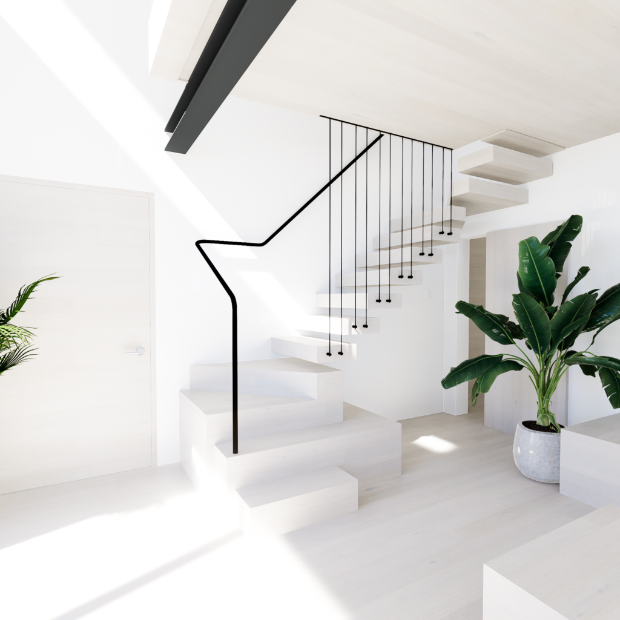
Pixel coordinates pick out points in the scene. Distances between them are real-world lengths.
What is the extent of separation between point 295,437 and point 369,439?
1.73 ft

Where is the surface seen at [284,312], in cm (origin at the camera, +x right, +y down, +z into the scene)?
(-23, 2, 360)

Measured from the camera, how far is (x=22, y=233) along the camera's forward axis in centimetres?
268

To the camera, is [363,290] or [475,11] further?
[363,290]

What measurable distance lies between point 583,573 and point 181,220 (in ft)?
10.2

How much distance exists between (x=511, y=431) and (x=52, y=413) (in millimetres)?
3854

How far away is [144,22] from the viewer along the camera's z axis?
9.77 ft

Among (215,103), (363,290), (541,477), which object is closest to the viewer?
(215,103)

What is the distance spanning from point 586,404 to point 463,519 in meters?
1.80

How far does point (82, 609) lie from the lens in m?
1.64

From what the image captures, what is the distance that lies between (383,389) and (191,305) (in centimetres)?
209

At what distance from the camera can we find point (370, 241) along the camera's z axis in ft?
13.1

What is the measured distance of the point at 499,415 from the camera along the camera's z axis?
12.8 ft

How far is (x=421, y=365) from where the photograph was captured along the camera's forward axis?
4.35m

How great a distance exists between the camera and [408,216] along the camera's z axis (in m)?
4.03

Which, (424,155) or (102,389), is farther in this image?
(424,155)

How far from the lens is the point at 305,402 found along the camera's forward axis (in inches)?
111

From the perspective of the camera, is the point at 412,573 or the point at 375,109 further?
the point at 375,109

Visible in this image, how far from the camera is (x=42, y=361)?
273 cm

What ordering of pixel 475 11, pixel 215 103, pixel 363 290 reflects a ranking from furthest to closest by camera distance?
pixel 363 290 > pixel 215 103 > pixel 475 11

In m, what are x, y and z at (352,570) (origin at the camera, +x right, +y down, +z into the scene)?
(0.20, 1.21, 1.86)

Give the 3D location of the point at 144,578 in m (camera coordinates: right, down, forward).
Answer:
(-0.76, 1.23, 1.83)

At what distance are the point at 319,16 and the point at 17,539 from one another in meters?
3.05
